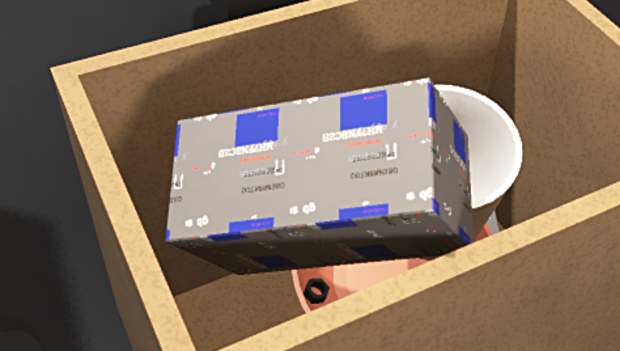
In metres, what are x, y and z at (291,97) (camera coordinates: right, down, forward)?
(-0.011, -0.048, 0.496)

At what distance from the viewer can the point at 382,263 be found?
20.46 inches

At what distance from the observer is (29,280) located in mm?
598

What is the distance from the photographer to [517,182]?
58.7 centimetres

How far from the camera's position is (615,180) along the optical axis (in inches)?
18.98

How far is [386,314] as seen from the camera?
33.0cm

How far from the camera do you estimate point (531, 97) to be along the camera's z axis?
1.755ft

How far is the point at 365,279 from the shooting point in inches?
20.24

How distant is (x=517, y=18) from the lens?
0.521 metres

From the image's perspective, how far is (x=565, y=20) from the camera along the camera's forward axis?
1.560 ft
